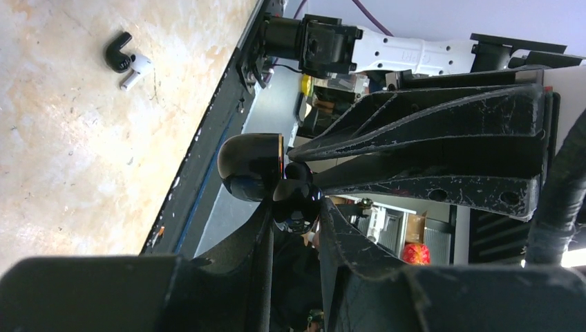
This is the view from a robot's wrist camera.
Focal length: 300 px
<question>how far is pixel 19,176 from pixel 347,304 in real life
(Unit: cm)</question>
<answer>20.0 cm</answer>
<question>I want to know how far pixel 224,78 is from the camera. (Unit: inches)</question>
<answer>15.7 in</answer>
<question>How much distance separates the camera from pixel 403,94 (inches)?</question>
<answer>7.2 in</answer>
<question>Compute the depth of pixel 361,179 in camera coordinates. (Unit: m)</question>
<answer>0.171 m</answer>
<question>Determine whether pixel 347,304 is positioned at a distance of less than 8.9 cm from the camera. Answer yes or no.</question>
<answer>Yes</answer>
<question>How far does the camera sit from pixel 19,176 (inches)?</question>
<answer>6.6 in</answer>
